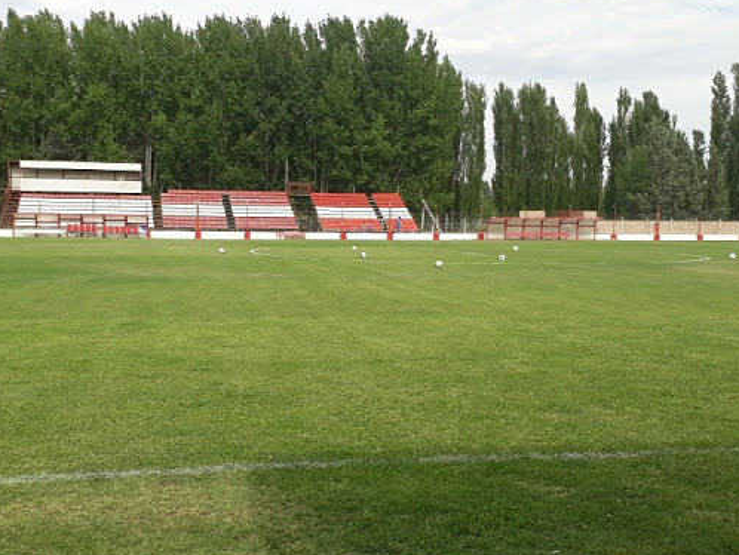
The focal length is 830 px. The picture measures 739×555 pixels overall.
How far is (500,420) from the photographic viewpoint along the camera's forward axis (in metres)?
6.13

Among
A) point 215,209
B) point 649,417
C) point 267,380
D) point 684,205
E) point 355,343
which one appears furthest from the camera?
point 684,205

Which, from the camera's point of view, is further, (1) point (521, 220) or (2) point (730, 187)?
(2) point (730, 187)

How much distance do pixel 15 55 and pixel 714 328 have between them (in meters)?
61.7

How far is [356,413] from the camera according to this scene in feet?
20.7

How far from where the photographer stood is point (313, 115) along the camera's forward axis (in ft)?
210

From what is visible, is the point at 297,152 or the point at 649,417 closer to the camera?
the point at 649,417

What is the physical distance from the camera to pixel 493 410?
6.45 meters

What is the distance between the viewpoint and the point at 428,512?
168 inches

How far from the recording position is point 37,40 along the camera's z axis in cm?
6230

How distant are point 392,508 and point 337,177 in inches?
2394

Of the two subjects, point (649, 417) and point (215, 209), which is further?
point (215, 209)

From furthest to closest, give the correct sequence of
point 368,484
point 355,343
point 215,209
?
1. point 215,209
2. point 355,343
3. point 368,484

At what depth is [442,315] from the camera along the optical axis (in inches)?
486

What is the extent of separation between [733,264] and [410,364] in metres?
21.3

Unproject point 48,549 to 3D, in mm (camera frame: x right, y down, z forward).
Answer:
(-1458, 1236, 3744)

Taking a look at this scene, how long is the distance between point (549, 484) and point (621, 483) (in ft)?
1.37

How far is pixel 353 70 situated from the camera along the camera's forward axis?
65209 mm

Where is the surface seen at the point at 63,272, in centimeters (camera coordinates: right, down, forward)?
(-743, -13, 1998)

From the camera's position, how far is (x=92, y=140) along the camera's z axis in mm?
63448

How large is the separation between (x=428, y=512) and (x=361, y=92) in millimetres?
63225

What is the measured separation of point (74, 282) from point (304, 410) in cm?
1227

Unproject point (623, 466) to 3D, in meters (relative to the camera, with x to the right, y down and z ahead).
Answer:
(1.54, 1.15, 5.07)
